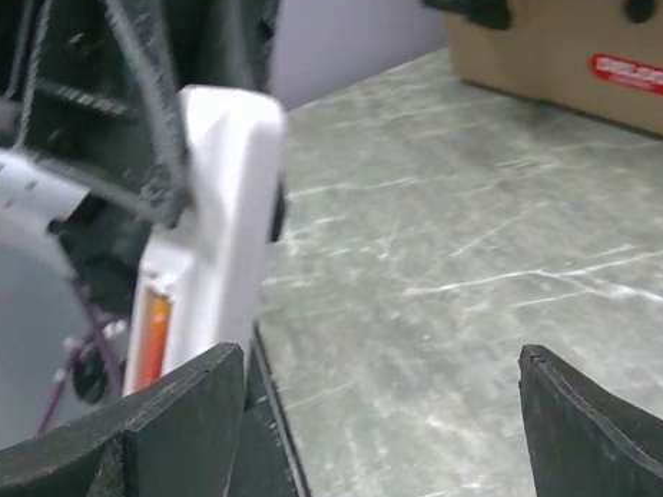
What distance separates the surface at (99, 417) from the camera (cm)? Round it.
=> Roughly 10 centimetres.
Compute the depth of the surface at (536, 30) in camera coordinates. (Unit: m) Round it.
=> Roughly 0.53 metres.
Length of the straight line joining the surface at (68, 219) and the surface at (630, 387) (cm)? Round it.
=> Roughly 38 centimetres.
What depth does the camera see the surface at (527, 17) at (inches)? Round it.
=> Roughly 21 inches.
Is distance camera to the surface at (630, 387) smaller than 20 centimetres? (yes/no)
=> No.
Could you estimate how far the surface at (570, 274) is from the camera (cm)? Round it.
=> Roughly 46 centimetres.
